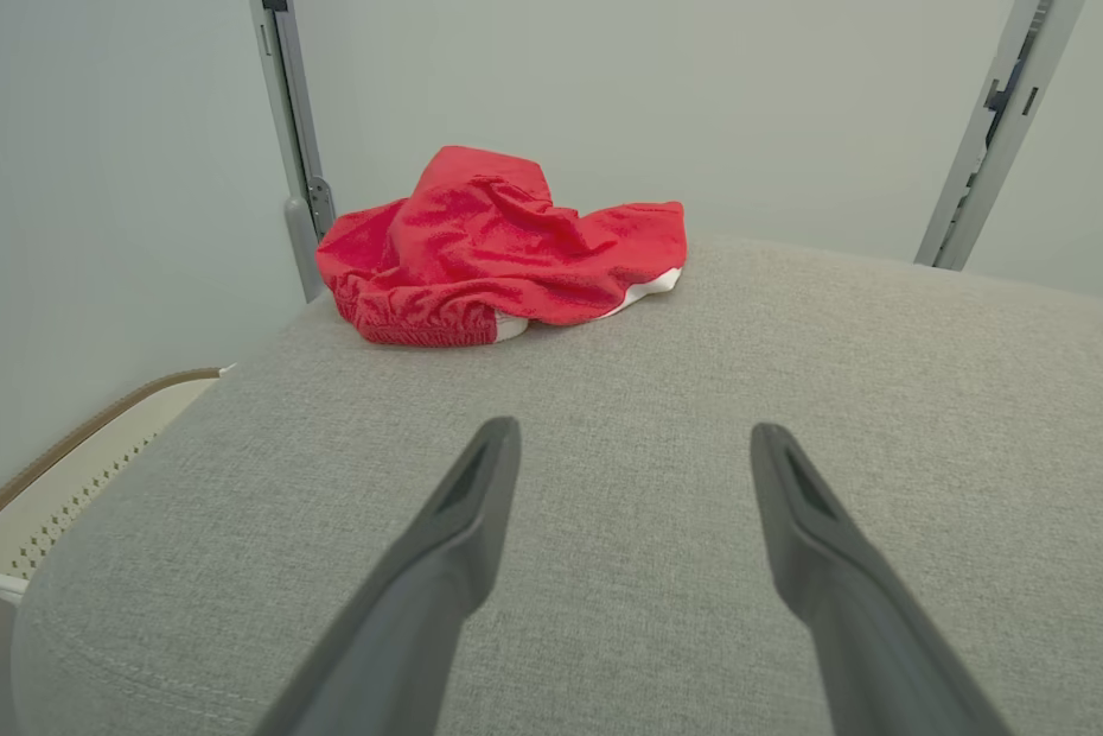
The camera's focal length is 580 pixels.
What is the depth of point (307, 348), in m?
0.346
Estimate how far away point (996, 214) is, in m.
0.829
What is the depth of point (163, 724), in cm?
20.2
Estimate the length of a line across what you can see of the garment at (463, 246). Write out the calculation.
Physical size: about 26.5 cm
Endpoints: (319, 246), (686, 246)
Apparent size = 686 - 319 = 367 px
